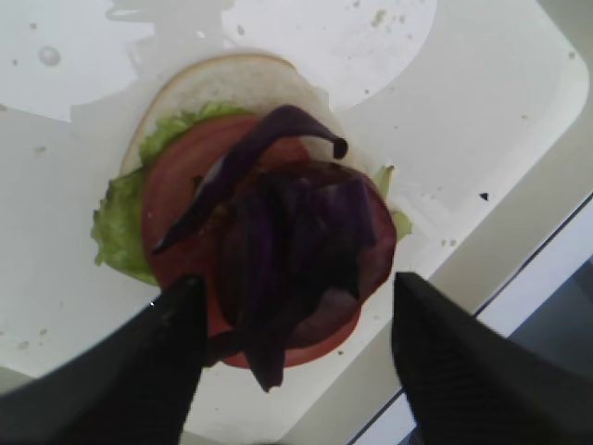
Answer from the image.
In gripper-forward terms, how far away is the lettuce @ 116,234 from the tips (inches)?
1.2
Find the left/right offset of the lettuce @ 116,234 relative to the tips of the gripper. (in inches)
2.3 to the left
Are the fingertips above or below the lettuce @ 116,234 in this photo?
below
